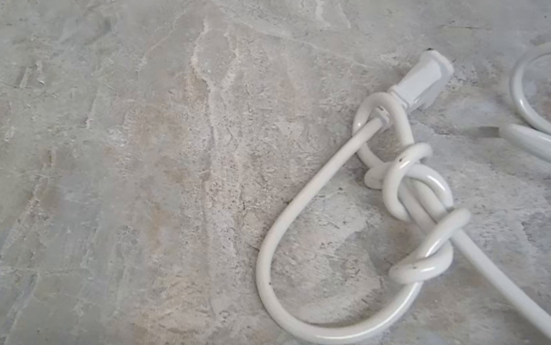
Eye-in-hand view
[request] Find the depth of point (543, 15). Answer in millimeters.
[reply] 351
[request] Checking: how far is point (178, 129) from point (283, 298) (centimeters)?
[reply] 10.5
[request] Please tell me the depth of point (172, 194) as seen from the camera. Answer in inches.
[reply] 8.4
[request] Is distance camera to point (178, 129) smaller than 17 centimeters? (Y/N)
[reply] N
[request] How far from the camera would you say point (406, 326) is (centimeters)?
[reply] 18.8
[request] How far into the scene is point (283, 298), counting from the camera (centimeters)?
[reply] 18.8
